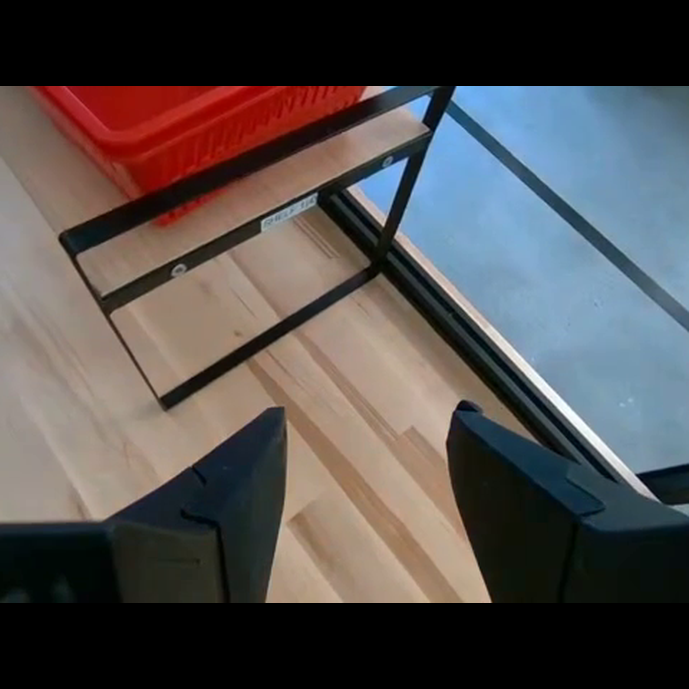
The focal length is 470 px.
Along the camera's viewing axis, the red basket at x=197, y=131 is 0.162 metres out.
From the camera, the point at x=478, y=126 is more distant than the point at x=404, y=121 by 1.502 metres.
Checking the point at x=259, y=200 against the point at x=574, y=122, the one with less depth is the point at x=259, y=200.
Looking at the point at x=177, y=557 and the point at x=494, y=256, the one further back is the point at x=494, y=256.
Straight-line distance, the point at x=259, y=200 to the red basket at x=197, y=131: 0.060 metres.
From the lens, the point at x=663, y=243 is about 1.698 metres away.
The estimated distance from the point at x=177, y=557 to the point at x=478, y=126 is 1.981 metres.
